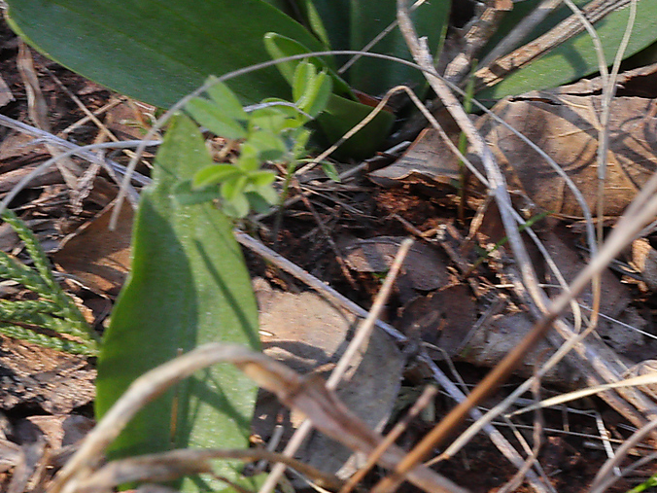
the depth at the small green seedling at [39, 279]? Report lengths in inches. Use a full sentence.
The z-distance from the camera to the small green seedling at [39, 279] is 5.7 in.
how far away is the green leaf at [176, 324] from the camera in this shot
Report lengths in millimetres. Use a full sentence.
From the viewpoint of this photo, the green leaf at [176, 324] is 136 mm away.
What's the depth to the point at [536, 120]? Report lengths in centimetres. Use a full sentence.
The camera is separated from the point at [536, 120] by 16.2 cm.
